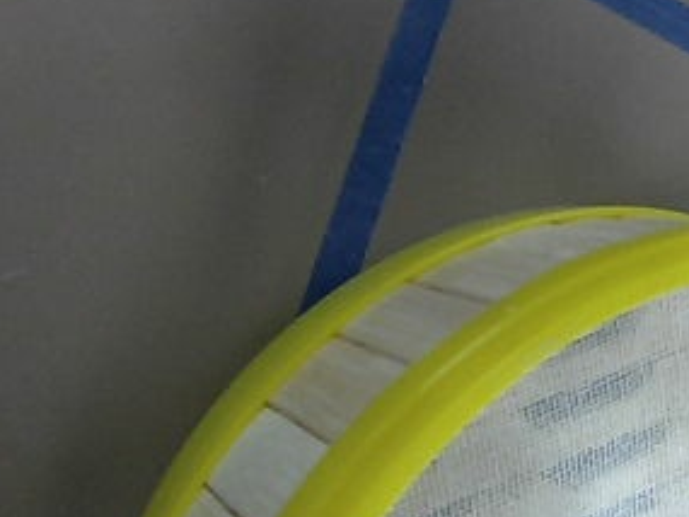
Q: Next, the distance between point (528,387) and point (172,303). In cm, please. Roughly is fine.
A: 7 centimetres
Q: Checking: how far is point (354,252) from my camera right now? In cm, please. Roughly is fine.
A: 23 centimetres
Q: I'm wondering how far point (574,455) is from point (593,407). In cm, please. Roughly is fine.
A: 1 centimetre
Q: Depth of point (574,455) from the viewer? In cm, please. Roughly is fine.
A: 22 centimetres
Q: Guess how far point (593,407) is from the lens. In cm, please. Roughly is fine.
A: 22 centimetres
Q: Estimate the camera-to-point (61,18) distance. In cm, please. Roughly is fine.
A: 20 centimetres
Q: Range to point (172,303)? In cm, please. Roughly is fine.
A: 22 centimetres
